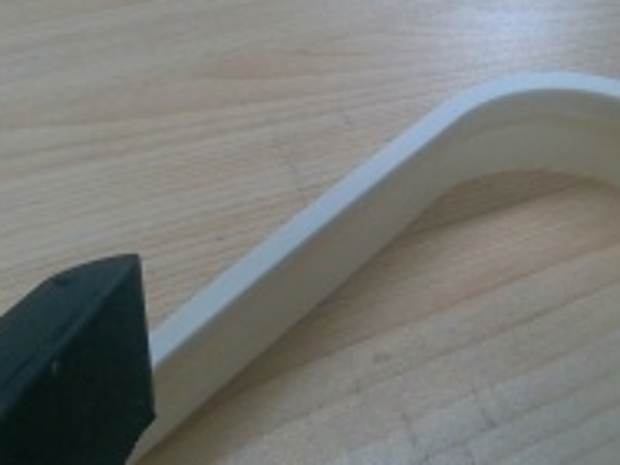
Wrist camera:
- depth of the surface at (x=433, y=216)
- 18.5 centimetres
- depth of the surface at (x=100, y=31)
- 24.2 centimetres
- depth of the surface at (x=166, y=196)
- 19.4 centimetres
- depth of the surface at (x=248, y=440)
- 14.9 centimetres
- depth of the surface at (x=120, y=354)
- 8.8 centimetres
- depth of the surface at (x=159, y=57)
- 23.1 centimetres
